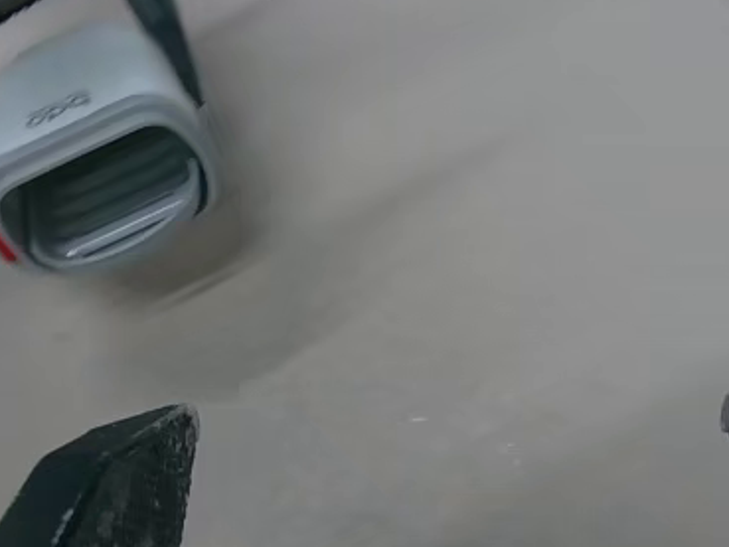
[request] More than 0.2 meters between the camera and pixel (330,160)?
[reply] Yep
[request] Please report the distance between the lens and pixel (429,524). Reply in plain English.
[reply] I'd say 0.182 meters.
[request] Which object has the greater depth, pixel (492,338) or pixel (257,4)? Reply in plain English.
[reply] Pixel (257,4) is deeper.
